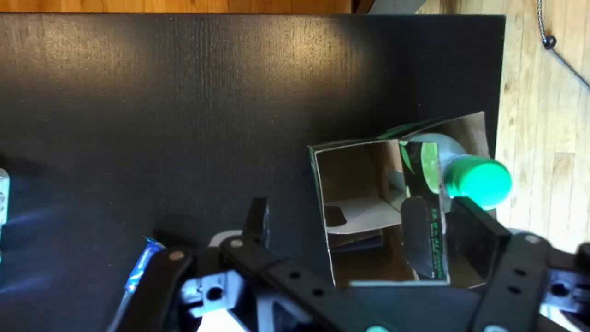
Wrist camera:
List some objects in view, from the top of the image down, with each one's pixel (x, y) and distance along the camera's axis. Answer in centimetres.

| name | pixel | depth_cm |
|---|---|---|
| gray cord | [549, 42] | 104.9 |
| bottle with green cap | [486, 181] | 16.2 |

